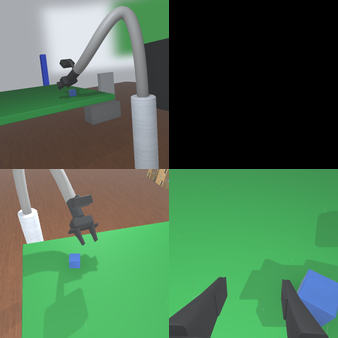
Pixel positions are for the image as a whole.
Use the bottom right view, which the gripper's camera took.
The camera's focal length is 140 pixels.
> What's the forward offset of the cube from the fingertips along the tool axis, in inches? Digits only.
0.8
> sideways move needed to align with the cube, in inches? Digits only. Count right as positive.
2.4
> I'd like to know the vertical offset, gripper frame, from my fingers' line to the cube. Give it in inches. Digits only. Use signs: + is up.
-0.9
